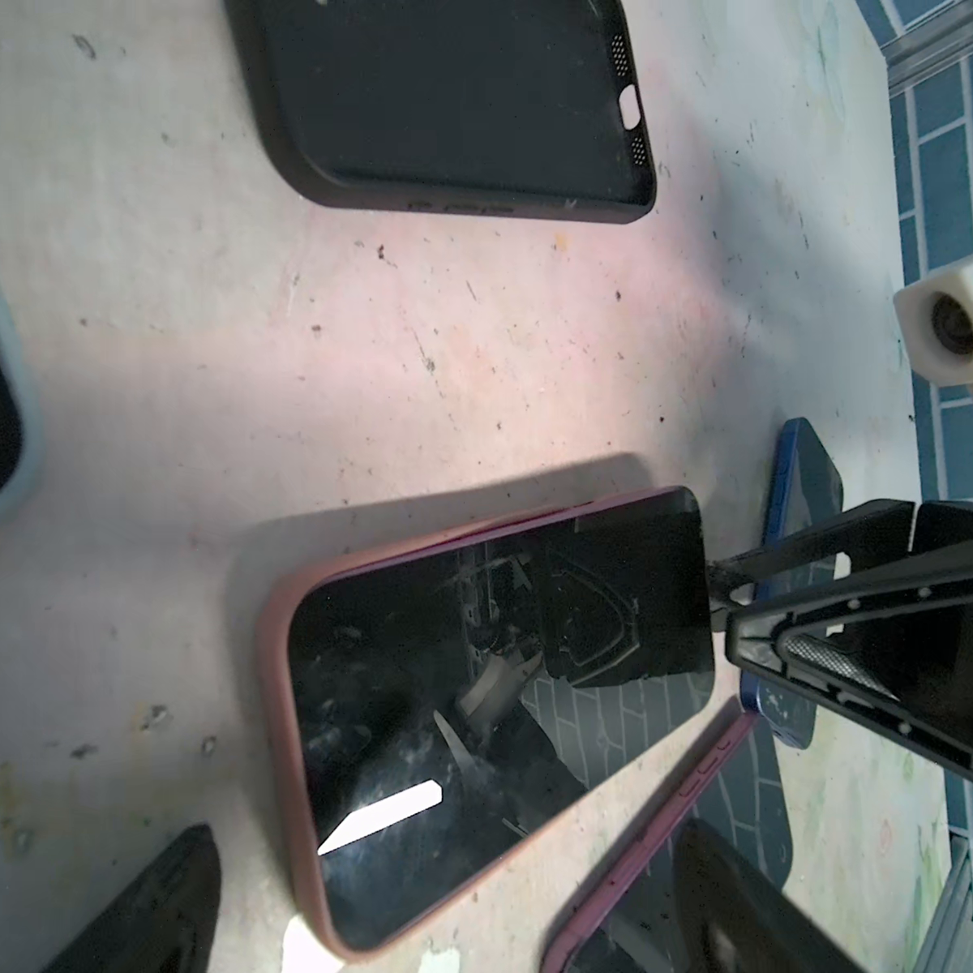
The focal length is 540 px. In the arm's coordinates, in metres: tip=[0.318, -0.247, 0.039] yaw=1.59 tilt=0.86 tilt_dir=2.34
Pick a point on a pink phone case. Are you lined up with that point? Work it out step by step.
Pink phone case: at (589, 914)
Spot straight below the gripper: (375, 813)
Offset right in the image: about 0.078 m
Offset up in the image: about -0.049 m
Image right, in the arm's axes = (cos(yaw), sin(yaw)) = (cos(1.59), sin(1.59)) = (-0.019, 1.000)
Image up, in the arm's axes = (-sin(yaw), cos(yaw)) = (-1.000, -0.019)
Move = offset right * image right + offset up * image up = 0.078 * (-0.019, 1.000) + (-0.049) * (-1.000, -0.019) = (0.048, 0.079) m
New position = tip + move = (0.318, -0.247) + (0.048, 0.079) = (0.366, -0.168) m
Length of the move = sqrt(0.048^2 + 0.079^2) = 0.092 m
Lined up (within 0.02 m)? 0.092 >= 0.02, so no
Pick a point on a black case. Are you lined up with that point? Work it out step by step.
Black case: at (433, 106)
Spot straight below the gripper: (375, 813)
Offset right in the image: about 0.020 m
Offset up in the image: about 0.154 m
Image right, in the arm's axes = (cos(yaw), sin(yaw)) = (cos(1.59), sin(1.59)) = (-0.019, 1.000)
Image up, in the arm's axes = (-sin(yaw), cos(yaw)) = (-1.000, -0.019)
Move = offset right * image right + offset up * image up = 0.020 * (-0.019, 1.000) + 0.154 * (-1.000, -0.019) = (-0.154, 0.017) m
New position = tip + move = (0.318, -0.247) + (-0.154, 0.017) = (0.164, -0.230) m
Length of the move = sqrt((-0.154)^2 + 0.017^2) = 0.155 m
Lined up (within 0.02 m)? 0.155 >= 0.02, so no
